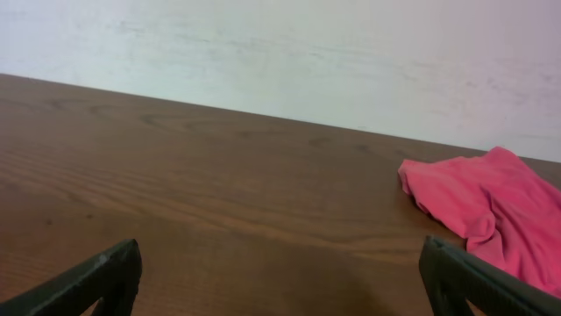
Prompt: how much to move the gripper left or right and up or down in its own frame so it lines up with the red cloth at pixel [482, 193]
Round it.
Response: Right 30 cm and down 15 cm.

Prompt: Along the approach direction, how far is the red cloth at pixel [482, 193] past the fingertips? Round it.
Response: 29 cm.

